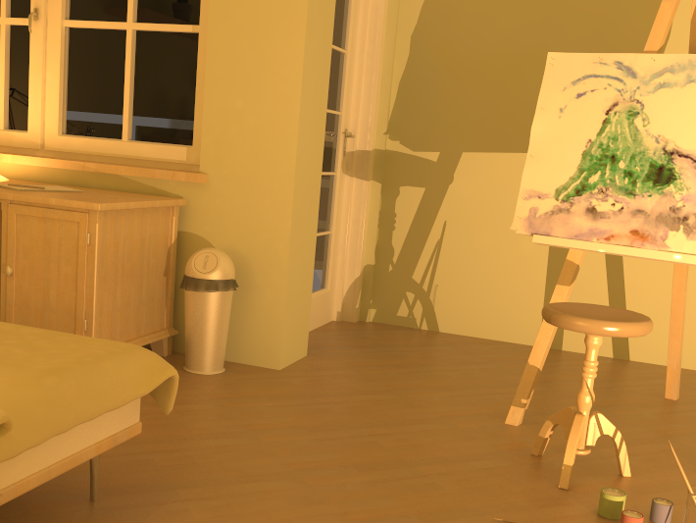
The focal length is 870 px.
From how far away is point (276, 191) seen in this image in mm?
3815

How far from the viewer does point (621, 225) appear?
10.5 ft

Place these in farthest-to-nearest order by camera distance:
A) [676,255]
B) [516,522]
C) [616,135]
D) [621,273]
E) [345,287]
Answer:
[345,287] > [621,273] > [616,135] > [676,255] > [516,522]

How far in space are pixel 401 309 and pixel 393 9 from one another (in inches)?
67.3

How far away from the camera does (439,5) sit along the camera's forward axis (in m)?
4.92

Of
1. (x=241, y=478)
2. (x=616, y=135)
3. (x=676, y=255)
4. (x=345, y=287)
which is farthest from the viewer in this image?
(x=345, y=287)

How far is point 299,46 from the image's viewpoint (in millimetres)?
3722

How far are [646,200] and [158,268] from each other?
204cm

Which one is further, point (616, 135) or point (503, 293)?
point (503, 293)

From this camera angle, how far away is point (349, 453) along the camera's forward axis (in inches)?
114

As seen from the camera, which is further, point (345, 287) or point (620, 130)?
point (345, 287)

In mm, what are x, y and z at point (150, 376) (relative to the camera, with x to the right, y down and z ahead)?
(-524, 304, 2286)

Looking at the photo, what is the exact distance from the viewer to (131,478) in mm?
2509

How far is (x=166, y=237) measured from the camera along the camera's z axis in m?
3.87

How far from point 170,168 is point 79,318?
1.03m

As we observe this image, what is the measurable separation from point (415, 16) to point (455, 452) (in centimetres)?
283

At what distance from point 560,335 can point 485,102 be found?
4.45 ft

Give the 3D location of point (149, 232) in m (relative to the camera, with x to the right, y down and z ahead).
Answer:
(-0.85, -0.13, 3.73)

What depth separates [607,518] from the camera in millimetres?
2536

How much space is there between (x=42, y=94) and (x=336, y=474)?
264 centimetres

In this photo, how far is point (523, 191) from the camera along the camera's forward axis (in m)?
3.42

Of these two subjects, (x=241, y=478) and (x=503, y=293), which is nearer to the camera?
(x=241, y=478)

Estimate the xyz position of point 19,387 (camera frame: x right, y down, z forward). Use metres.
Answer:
(-0.73, 0.28, 1.89)
